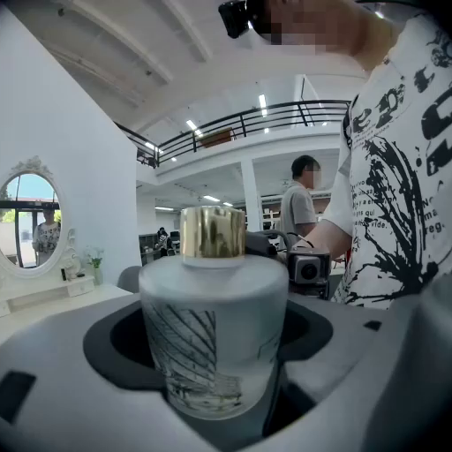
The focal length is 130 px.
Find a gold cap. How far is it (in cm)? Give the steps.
Location: (214, 231)
Opposite edges: (213, 207), (213, 257)
Size in the image = 257 − 207 = 50 px
Physical size ≈ 2.6 cm
Depth = focal length × physical size / size in the image = 130 × 2.6 / 50 = 6.8 cm
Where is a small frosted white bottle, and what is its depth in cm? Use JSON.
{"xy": [214, 304], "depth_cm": 5.0}
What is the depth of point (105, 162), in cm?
89.3
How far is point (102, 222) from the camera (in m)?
0.876
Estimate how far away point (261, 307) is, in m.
0.053
